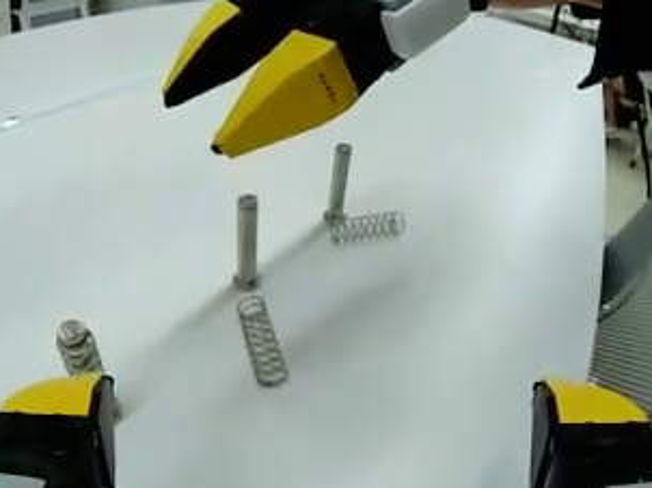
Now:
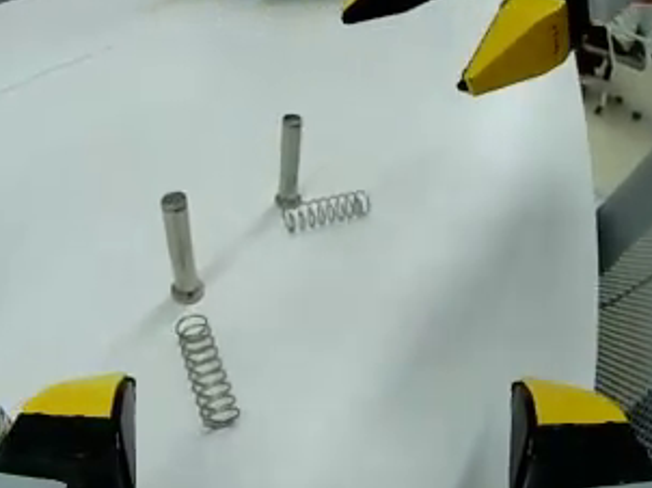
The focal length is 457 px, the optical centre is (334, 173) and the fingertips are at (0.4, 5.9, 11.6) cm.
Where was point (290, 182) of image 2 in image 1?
[337, 201]
